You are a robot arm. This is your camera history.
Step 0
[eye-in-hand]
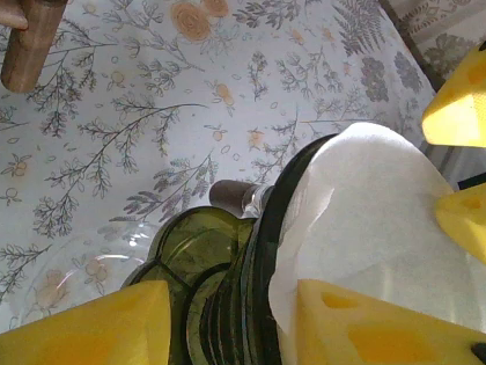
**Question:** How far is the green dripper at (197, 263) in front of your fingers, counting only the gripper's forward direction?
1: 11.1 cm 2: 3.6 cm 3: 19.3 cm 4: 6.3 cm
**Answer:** 4: 6.3 cm

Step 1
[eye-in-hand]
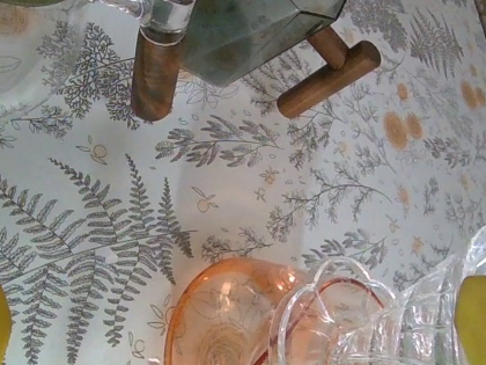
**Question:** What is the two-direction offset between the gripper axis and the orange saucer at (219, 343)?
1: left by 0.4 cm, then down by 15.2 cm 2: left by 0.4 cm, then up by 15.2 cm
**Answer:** 1: left by 0.4 cm, then down by 15.2 cm

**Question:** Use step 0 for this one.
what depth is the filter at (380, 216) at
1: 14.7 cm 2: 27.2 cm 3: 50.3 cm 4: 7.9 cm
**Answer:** 1: 14.7 cm

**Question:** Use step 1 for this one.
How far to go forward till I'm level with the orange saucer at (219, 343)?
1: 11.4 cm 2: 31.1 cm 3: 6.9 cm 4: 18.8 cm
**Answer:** 1: 11.4 cm

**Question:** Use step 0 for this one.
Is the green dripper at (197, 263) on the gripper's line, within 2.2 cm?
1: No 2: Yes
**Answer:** 1: No

